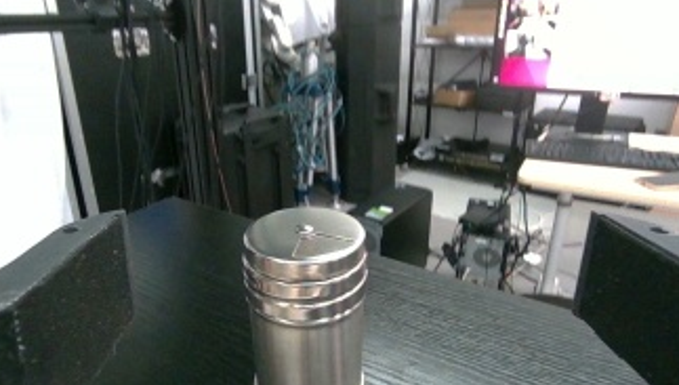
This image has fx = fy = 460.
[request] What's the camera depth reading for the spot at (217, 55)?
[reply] The camera is 219 centimeters from the spot at (217, 55).
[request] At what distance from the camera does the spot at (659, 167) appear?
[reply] It's roughly 119 centimeters from the lens.
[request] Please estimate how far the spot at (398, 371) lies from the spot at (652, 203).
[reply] Close to 108 centimeters.
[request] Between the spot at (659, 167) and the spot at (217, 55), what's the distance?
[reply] They're about 182 centimeters apart.
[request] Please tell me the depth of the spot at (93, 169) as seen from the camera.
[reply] Approximately 183 centimeters.
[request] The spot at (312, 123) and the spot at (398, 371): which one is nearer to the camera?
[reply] The spot at (398, 371), I think.
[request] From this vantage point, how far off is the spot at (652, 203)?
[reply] Somewhere near 105 centimeters.
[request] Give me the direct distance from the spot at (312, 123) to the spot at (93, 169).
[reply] Approximately 104 centimeters.
